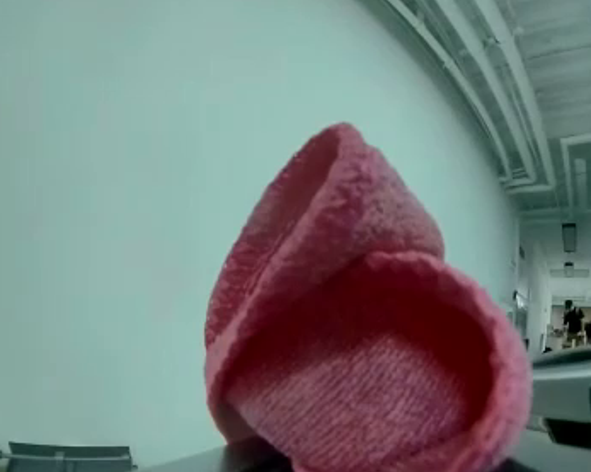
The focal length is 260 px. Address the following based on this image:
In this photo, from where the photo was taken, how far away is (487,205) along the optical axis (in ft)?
6.03

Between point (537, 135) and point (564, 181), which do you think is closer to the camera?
point (537, 135)

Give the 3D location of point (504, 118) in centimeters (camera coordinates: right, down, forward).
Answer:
(161.0, -107.7, 163.3)

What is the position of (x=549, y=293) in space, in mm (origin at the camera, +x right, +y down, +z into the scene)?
(4635, 874, 3185)

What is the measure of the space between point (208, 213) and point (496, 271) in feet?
7.71

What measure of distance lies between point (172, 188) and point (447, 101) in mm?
1819

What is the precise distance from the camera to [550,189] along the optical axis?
1963 mm

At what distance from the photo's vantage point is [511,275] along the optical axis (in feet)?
7.25

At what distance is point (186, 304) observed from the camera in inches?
24.12

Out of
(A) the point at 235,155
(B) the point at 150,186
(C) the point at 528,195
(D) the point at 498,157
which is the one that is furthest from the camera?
(C) the point at 528,195

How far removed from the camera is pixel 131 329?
0.54m

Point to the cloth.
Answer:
(372, 380)

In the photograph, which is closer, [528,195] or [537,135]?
[537,135]

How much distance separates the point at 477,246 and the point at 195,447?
6.627ft

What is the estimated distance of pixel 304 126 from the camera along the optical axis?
87.4 cm

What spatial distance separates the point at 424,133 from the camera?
1.32m

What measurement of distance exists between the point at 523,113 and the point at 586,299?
3.93 m

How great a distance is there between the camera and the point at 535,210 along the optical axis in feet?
8.38
